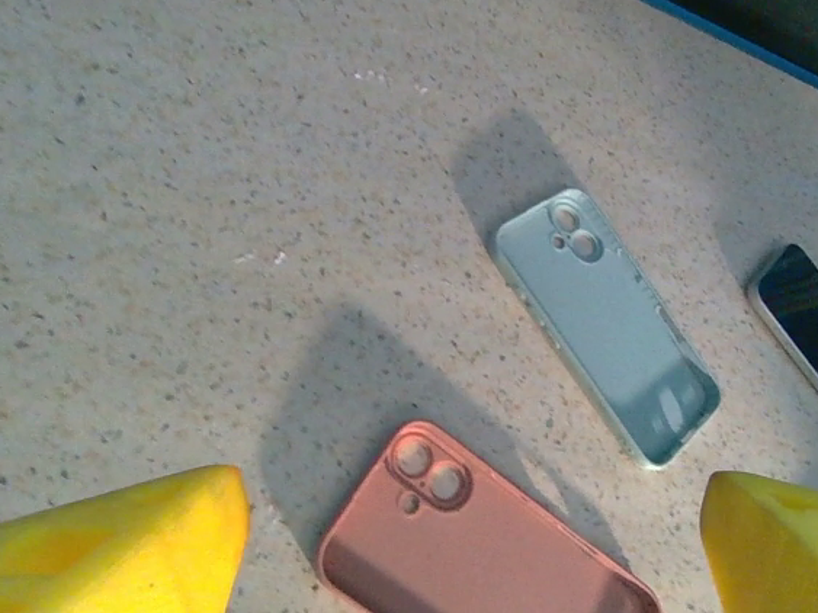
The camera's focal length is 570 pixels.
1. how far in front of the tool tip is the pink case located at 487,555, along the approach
9.5 centimeters
